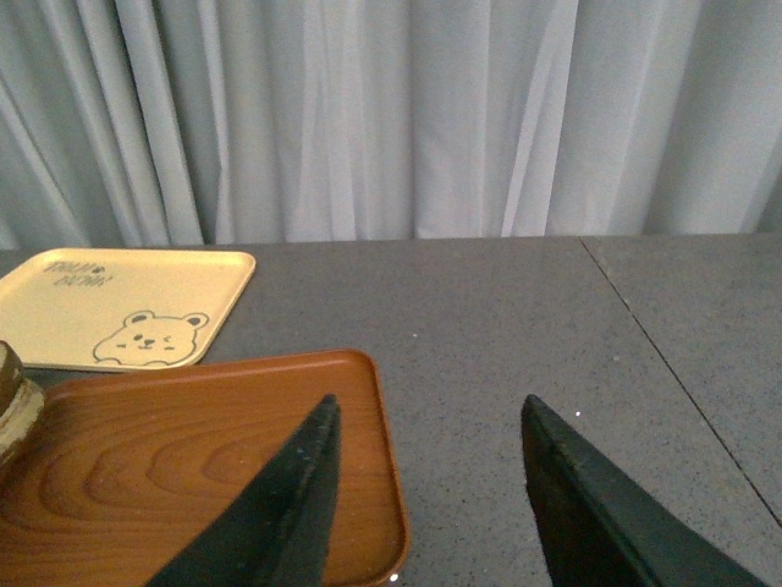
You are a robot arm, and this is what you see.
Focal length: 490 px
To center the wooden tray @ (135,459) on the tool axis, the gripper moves 21.1 cm to the left and 23.0 cm down.
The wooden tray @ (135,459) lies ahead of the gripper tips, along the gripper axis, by 19.0 cm.
